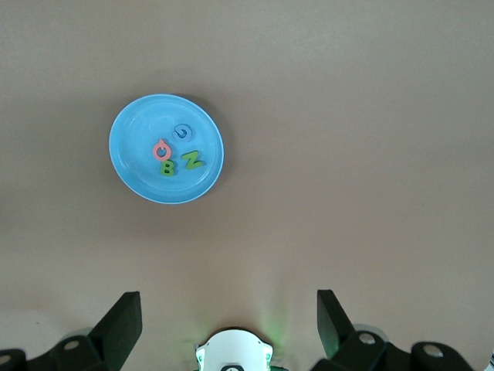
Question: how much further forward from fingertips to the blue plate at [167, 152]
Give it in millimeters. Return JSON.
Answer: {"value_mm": 383}

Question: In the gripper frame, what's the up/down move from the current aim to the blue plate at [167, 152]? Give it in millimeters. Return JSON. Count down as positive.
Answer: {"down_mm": -77}

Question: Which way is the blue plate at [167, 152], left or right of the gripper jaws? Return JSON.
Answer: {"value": "left"}

